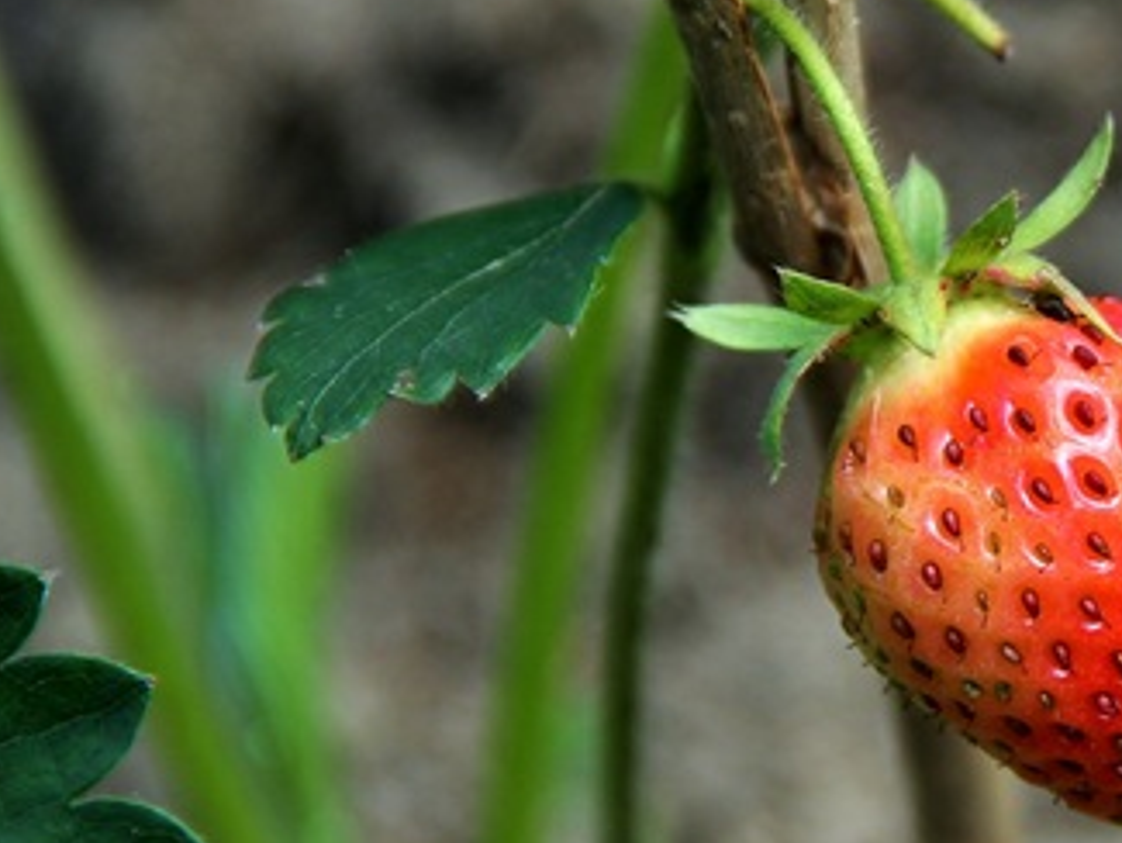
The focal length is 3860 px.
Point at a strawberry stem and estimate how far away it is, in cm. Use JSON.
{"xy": [840, 126], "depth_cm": 19.3}
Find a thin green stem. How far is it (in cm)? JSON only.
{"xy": [630, 685], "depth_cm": 23.7}
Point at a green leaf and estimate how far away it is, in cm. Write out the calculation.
Location: (433, 309)
Endpoints: (264, 395), (640, 202)
Size in pixels = sqrt((640 - 264)^2 + (395 - 202)^2) = 423 px
True size ≈ 2.2 cm
Distance from the camera = focal length * true size / size in pixels = 3860 * 2.2 / 423 = 20.1 cm
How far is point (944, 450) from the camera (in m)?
0.20
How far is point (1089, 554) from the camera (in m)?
0.20
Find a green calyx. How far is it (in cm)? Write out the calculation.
Location: (902, 250)
Endpoints: (695, 333), (1109, 157)
Size in pixels = sqrt((1109 - 695)^2 + (333 - 157)^2) = 450 px
True size ≈ 2.4 cm
Distance from the camera = focal length * true size / size in pixels = 3860 * 2.4 / 450 = 20.6 cm
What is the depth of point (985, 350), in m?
0.20
